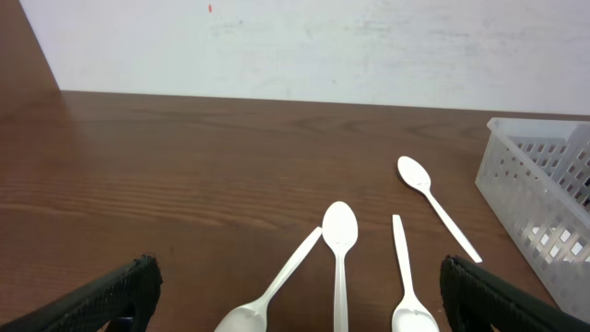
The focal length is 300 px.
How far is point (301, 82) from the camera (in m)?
0.583
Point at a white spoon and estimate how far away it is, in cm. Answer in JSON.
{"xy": [412, 171], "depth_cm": 39.7}
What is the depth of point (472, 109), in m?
0.586
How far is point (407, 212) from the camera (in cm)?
35.1
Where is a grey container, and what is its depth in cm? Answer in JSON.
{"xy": [533, 175], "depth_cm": 27.7}
